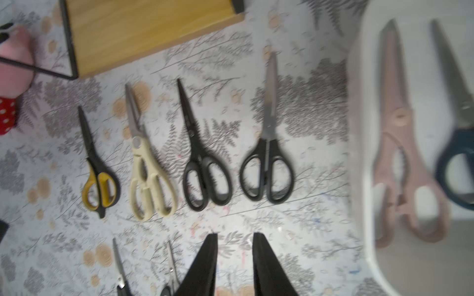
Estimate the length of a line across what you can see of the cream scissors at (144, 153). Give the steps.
Actual size ≈ 17.3 cm
Edge pixels: (132, 91), (155, 208)
Size in the image = √((155 − 132)² + (208 − 91)²) = 119 px
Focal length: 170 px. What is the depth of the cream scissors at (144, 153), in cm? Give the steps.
Distance from the camera = focal length × actual size / size in the image = 170 × 17.3 / 119 = 24.7 cm
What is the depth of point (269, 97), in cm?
20.4
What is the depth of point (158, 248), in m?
0.26
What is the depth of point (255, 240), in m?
0.09
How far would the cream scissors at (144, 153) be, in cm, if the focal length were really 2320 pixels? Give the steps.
Distance from the camera = focal length × actual size / size in the image = 2320 × 17.3 / 119 = 337.3 cm
